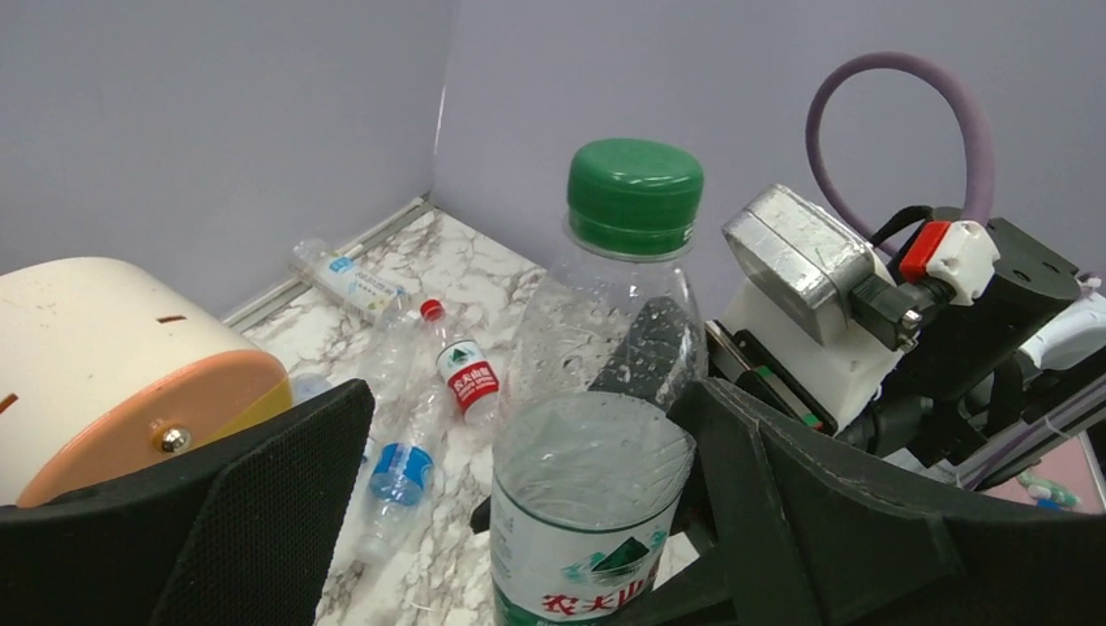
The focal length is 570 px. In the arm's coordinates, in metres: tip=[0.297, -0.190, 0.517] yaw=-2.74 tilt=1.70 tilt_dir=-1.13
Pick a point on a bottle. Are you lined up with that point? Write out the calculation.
Bottle: pixel (592, 457)
Going straight down, the gripper lands at: (493, 494)
Gap right in the picture ≈ 0.021 m
Gap up in the picture ≈ -0.006 m, after correcting for the viewing angle (in raw pixels, the point is above the landing spot)
Picture right, in the arm's axes = (cos(yaw), sin(yaw)) = (cos(-2.74), sin(-2.74)) = (-0.920, -0.391)
Picture up, in the arm's axes = (-sin(yaw), cos(yaw)) = (0.391, -0.920)
Move = gap right × picture right + gap up × picture up = 0.021 × (-0.920, -0.391) + (-0.006) × (0.391, -0.920) = (-0.022, -0.003) m
Target = tip + move = (0.297, -0.190) + (-0.022, -0.003) = (0.275, -0.193) m
Distance to move = √((-0.022)² + (-0.003)²) = 0.022 m
Lined up (within 0.02 m)? 0.022 ≥ 0.02, so no
